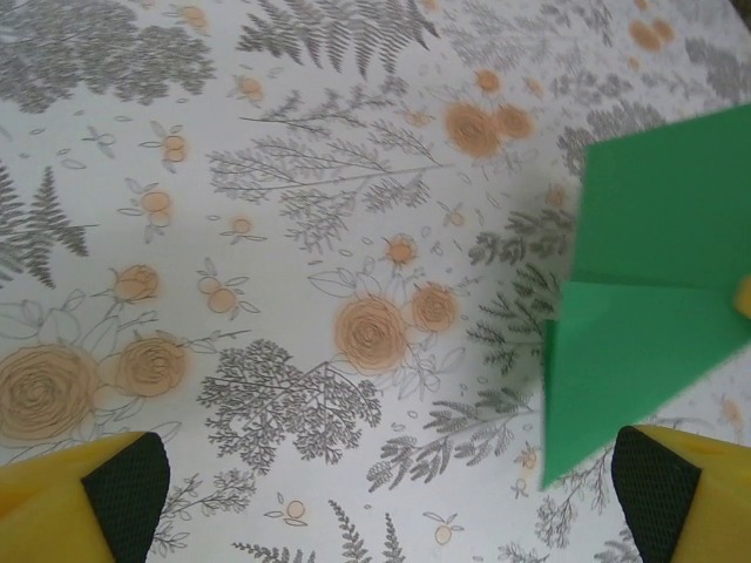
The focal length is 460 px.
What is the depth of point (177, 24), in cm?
27.1
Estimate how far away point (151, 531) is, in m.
0.09
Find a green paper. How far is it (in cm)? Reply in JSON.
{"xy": [629, 346], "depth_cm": 19.3}
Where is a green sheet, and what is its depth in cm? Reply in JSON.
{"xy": [648, 321], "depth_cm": 19.3}
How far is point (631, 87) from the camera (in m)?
0.42
